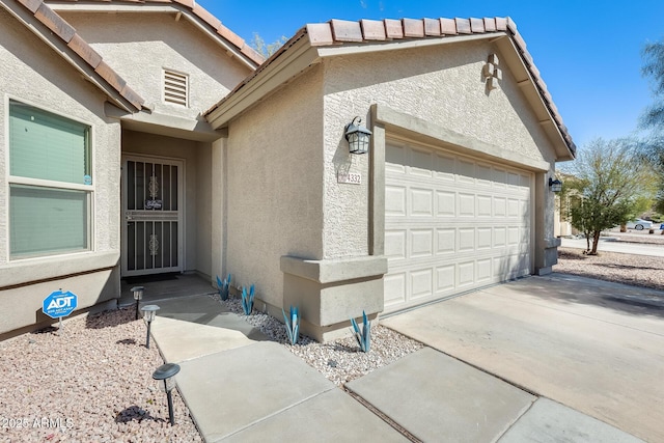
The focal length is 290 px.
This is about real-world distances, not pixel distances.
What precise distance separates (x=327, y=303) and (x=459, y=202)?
3.85 m

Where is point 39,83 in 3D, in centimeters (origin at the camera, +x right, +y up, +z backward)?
(-397, 188, -393)

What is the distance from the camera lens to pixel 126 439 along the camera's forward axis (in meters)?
2.15

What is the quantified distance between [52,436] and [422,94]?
5.96 m

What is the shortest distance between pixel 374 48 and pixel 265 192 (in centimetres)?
278

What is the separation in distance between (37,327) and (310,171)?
14.2ft

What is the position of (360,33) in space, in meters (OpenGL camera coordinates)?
(0.37, 2.44, -3.76)

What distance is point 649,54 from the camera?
990cm

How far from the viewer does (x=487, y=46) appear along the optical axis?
20.4 feet

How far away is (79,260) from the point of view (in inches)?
170

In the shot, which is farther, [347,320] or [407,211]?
[407,211]

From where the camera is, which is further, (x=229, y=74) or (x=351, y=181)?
(x=229, y=74)

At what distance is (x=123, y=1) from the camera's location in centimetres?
579

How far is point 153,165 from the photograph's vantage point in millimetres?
7520

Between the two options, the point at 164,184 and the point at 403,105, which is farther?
the point at 164,184

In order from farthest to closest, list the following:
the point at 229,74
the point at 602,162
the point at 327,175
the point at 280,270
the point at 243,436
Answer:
the point at 602,162 → the point at 229,74 → the point at 280,270 → the point at 327,175 → the point at 243,436

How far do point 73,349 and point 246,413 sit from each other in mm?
2730

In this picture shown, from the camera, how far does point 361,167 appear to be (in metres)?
4.12

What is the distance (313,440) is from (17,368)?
11.1ft

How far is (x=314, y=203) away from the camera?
12.8 ft

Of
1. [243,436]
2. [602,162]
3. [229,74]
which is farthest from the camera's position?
[602,162]

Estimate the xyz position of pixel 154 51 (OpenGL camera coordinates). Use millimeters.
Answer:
(-3854, 3686, -6258)

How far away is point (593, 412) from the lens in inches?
98.1
